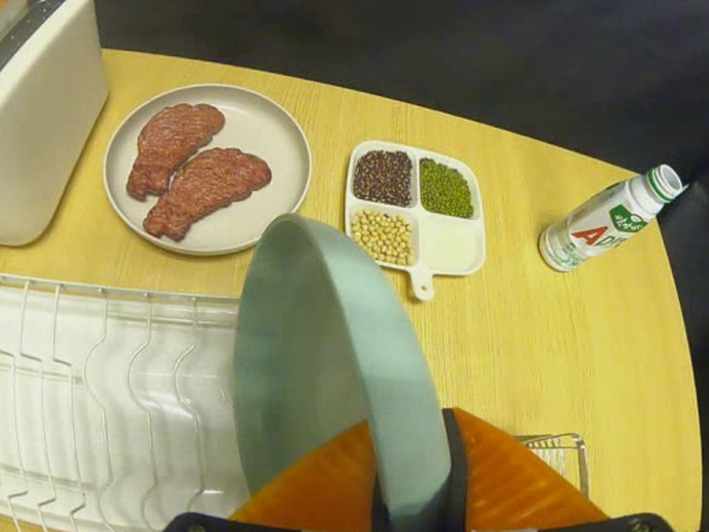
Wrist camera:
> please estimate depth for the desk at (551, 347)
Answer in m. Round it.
approx. 0.45 m
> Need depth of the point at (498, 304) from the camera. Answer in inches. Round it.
approx. 18 in
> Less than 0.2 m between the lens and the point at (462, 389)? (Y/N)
N
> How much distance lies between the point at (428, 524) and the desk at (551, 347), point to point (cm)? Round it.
approx. 41 cm
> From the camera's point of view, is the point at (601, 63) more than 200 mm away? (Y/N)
Y
